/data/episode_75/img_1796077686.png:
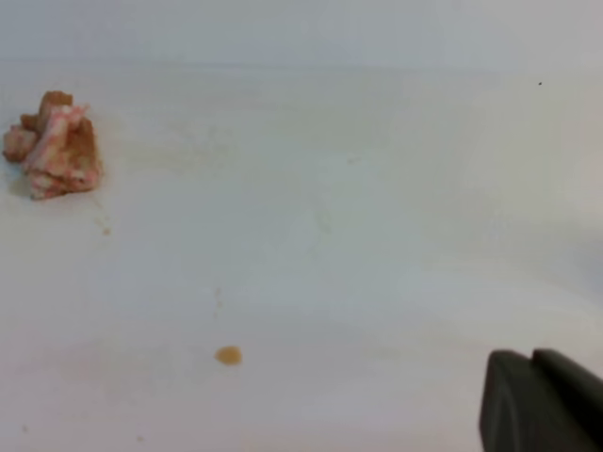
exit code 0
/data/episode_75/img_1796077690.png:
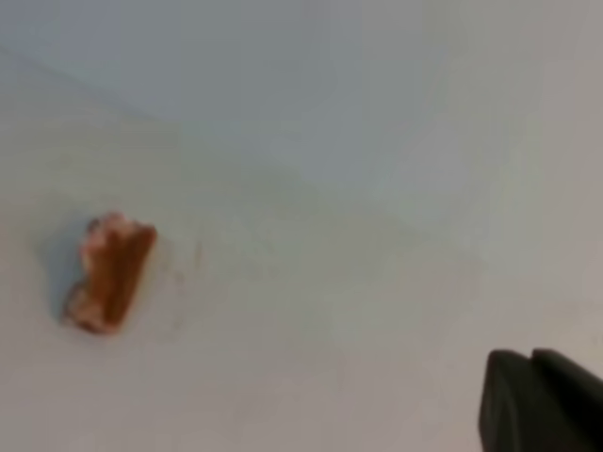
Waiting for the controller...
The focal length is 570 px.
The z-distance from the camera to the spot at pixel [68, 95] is 24.5 inches.
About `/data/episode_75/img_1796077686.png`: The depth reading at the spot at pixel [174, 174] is 16.7 inches.
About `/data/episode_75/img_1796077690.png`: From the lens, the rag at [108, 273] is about 18.3 inches away.
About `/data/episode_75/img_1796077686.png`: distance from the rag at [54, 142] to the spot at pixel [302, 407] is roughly 10.1 inches
